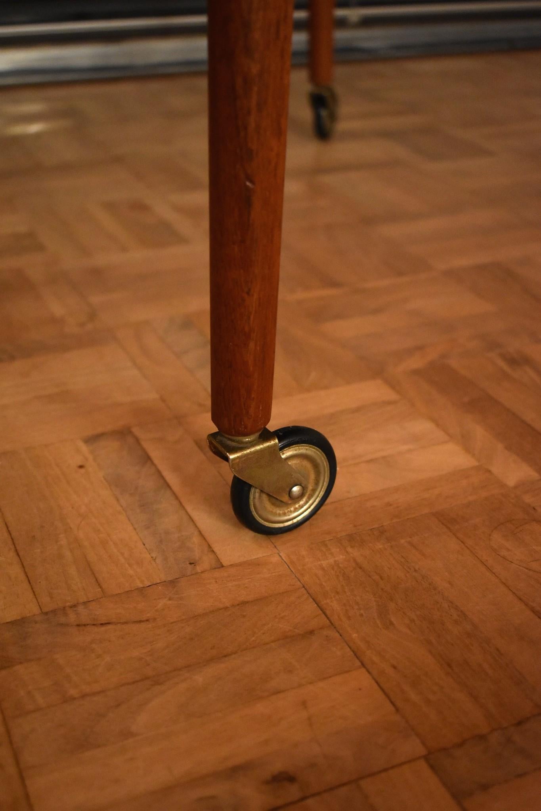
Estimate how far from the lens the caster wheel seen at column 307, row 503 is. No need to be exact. 25 inches
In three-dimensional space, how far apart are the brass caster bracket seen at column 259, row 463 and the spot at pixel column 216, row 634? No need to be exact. 3 inches
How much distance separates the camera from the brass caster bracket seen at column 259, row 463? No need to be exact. 24 inches
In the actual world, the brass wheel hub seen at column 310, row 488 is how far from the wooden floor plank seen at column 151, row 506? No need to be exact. 3 inches
